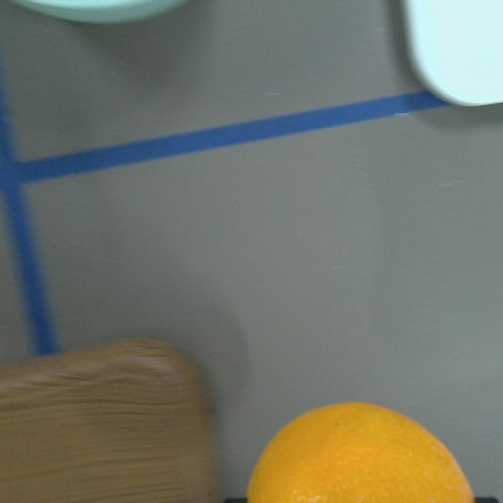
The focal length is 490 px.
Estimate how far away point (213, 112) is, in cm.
23.8
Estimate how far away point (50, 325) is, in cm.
22.6
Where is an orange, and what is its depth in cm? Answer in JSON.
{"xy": [343, 453], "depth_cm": 13.5}
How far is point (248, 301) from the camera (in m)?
0.244
